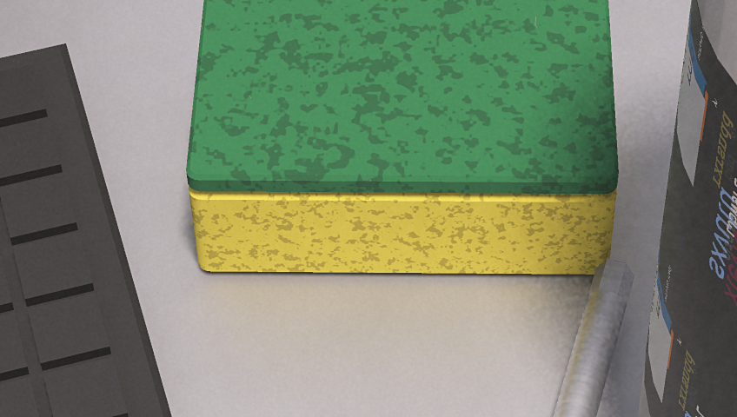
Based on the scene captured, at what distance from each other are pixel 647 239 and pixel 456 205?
56 millimetres

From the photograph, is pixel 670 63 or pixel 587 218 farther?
pixel 670 63

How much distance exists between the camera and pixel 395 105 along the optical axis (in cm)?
51.5

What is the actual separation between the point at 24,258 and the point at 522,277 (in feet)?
0.39

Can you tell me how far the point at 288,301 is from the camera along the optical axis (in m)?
0.53

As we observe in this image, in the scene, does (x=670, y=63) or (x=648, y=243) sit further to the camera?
(x=670, y=63)

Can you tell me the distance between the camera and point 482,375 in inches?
20.10

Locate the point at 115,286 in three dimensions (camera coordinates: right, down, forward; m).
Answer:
(-0.059, 0.018, 0.512)

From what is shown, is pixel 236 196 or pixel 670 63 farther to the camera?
pixel 670 63

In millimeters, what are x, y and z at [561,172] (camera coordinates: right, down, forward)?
(44, -8, 501)

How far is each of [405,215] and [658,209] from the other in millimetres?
70

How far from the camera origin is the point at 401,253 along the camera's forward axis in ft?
1.71

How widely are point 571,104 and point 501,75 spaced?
0.02 metres

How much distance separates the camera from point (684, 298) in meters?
0.41

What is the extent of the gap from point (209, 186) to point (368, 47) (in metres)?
0.06

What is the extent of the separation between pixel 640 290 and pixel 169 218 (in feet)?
0.39

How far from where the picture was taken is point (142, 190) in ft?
1.80

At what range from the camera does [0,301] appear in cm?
50.6

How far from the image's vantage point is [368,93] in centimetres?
51.7

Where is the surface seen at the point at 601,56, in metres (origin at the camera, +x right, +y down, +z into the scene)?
(0.056, -0.036, 0.523)

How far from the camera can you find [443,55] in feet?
1.72
